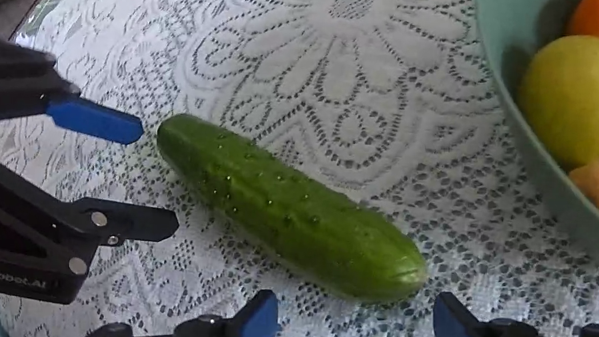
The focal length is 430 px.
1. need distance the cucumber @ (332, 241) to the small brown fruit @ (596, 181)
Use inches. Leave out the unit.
3.5
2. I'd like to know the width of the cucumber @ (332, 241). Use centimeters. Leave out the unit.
3.2
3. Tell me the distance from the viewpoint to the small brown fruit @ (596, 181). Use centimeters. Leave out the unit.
12.6
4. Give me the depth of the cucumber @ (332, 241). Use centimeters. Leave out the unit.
14.0
